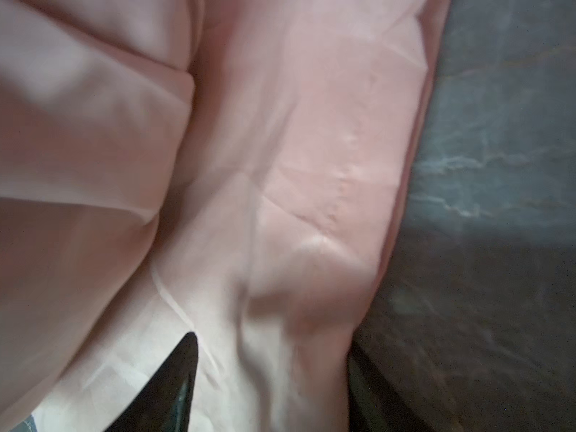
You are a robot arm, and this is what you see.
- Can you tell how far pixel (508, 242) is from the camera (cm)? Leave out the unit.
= 8.5
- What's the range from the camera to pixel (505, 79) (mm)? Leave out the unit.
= 90
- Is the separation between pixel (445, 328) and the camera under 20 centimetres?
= yep
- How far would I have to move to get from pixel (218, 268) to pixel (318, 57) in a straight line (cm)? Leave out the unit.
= 9.9
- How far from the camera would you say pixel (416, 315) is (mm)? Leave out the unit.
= 93
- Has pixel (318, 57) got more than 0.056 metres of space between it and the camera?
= yep
